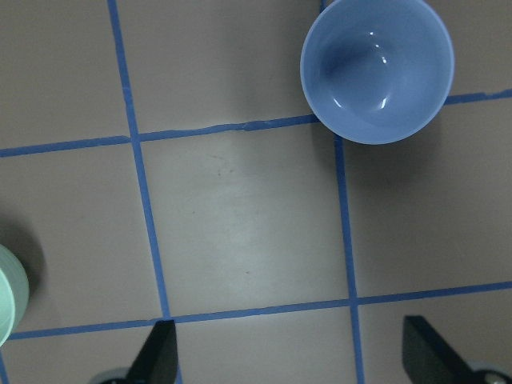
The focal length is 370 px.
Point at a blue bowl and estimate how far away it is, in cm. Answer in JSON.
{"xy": [378, 62], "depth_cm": 41.7}
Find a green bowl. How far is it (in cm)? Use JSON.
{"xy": [13, 276], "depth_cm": 41.3}
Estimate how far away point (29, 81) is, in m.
0.435
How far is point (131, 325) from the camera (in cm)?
48.2
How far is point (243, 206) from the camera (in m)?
0.457
